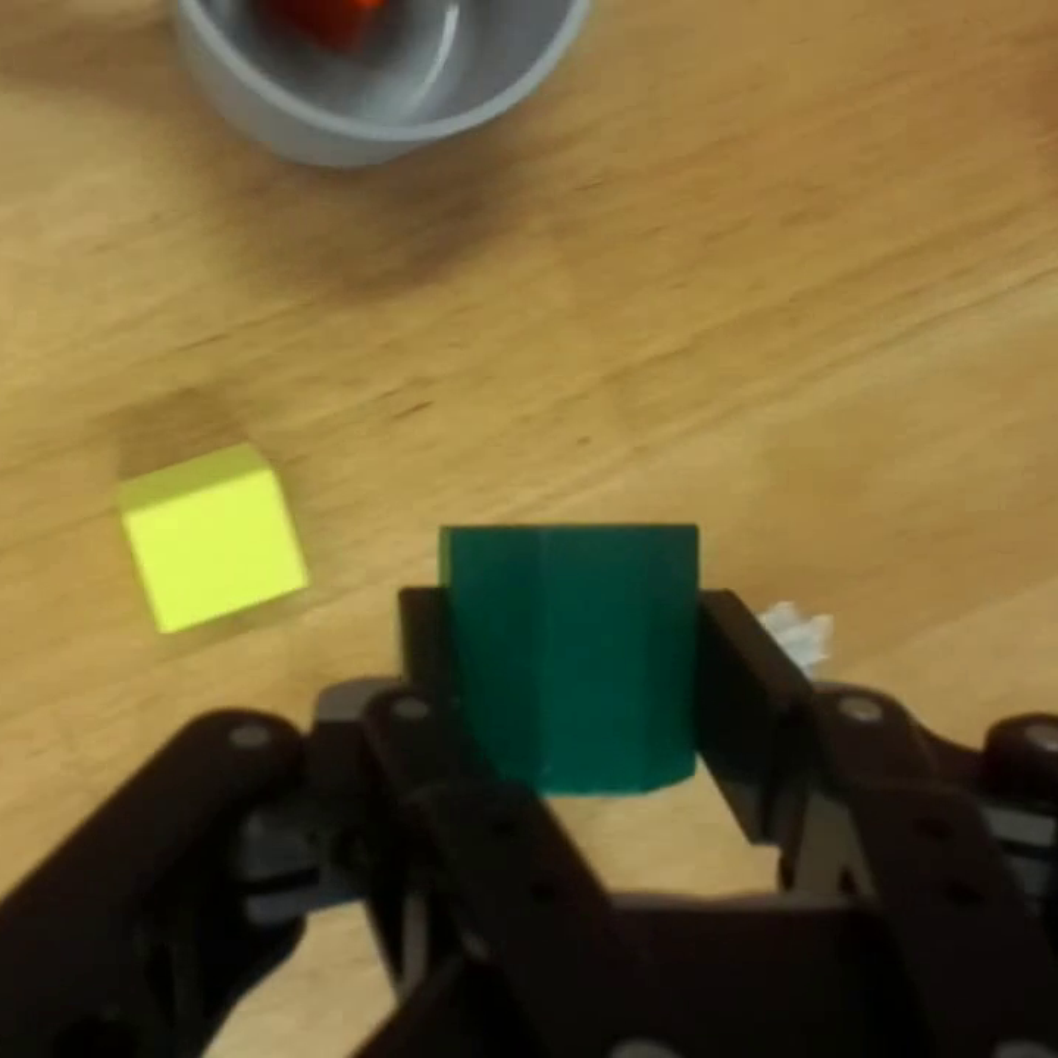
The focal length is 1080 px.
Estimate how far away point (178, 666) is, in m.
0.270
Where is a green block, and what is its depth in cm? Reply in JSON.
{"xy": [572, 639], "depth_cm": 15.6}
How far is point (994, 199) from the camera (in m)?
0.304
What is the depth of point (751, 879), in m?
0.317
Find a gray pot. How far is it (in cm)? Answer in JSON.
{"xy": [274, 124], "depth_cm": 22.0}
